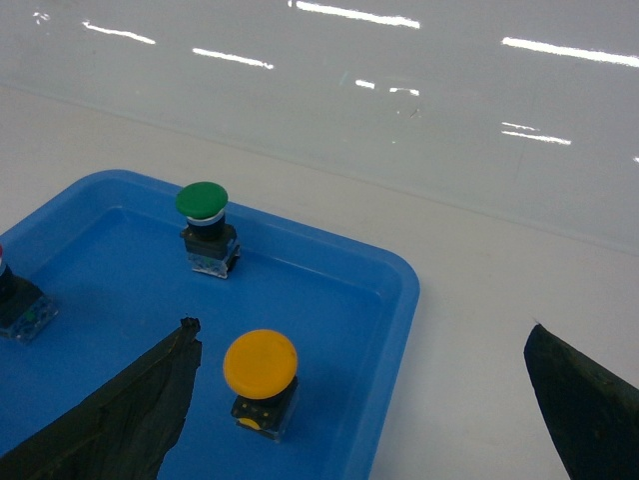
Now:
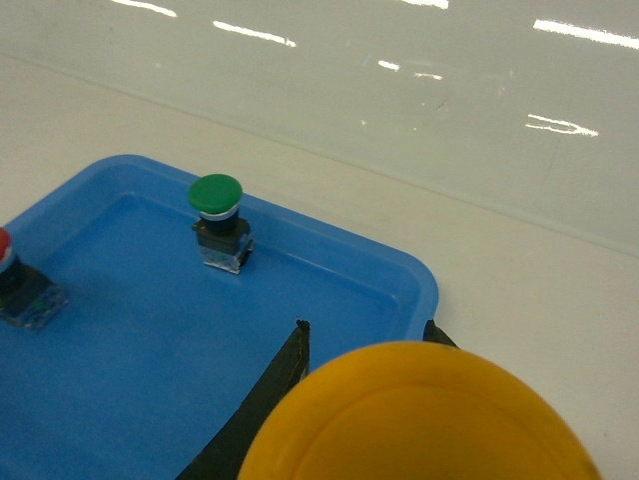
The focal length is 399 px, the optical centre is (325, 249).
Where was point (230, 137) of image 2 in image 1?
[213, 152]
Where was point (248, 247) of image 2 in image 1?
[235, 252]
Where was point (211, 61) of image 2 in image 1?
[193, 80]
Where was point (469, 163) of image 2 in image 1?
[444, 167]
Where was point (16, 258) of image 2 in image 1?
[7, 269]
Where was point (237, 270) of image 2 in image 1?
[225, 275]
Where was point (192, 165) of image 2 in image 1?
[178, 178]
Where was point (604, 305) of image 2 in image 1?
[577, 293]
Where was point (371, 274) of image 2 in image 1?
[355, 273]
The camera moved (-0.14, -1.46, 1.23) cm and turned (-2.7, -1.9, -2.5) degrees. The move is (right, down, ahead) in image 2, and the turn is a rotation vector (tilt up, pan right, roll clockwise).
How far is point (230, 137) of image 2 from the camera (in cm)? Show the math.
Match in image 1: (213, 152)
Lens distortion: small
Without the rotation = (213, 152) rotated by (2.7, 1.9, 2.5) degrees = (231, 128)
Disparity in y = 128 - 137 = -9 px, too small to triangulate
Depth by eye ~ 46.0 cm
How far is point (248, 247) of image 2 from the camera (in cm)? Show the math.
Match in image 1: (235, 252)
Lens distortion: small
Without the rotation = (235, 252) rotated by (2.7, 1.9, 2.5) degrees = (249, 230)
Disparity in y = 230 - 247 = -17 px
Pixels from centre = 230 - 249 = -19 px
Depth = (focal length * move down - pixels from centre * move ahead) / disparity = (399 * (-1.46) - (-19) * 1.23) / (-17) = (-582.54 - (-23.37)) / (-17) = -559.17 / (-17) = 32.9 cm
